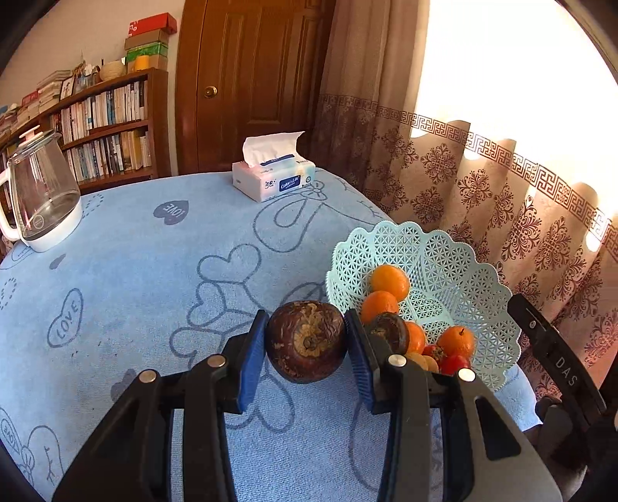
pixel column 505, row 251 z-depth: 372 millimeters
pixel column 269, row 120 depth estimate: 1167 millimeters
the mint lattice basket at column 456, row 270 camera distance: 255 millimeters
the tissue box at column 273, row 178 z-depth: 368 millimeters
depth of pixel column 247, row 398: 66 millimeters
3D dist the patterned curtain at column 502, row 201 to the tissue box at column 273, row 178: 538 millimeters
